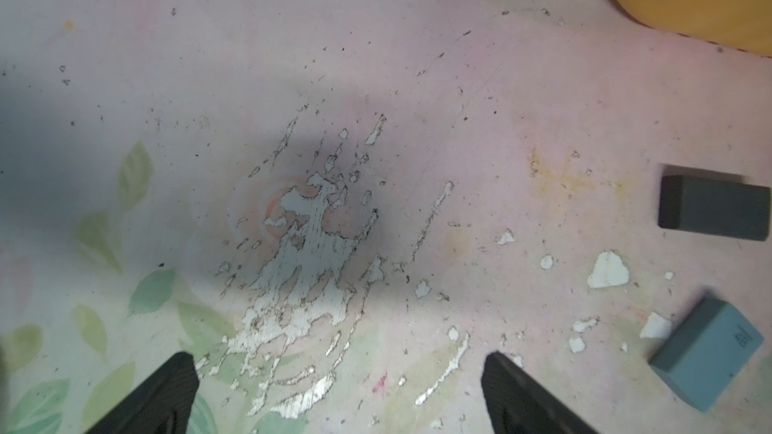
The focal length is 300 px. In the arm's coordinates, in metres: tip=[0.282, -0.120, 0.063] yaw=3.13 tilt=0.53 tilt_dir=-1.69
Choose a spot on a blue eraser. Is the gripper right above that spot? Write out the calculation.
Blue eraser: pixel (691, 357)
Where the gripper would land: (337, 294)
Gap right in the image ≈ 0.164 m
Gap up in the image ≈ -0.027 m
Image right, in the arm's axes = (cos(yaw), sin(yaw)) = (cos(3.13), sin(3.13)) = (-1.000, 0.012)
Image up, in the arm's axes = (-sin(yaw), cos(yaw)) = (-0.012, -1.000)
Move = gap right * image right + gap up * image up = 0.164 * (-1.000, 0.012) + (-0.027) * (-0.012, -1.000) = (-0.164, 0.029) m
Goal = tip + move = (0.282, -0.120) + (-0.164, 0.029) = (0.118, -0.091) m
Distance to move = sqrt((-0.164)^2 + 0.029^2) = 0.167 m
Lined up (within 0.02 m)? 0.167 >= 0.02, so no
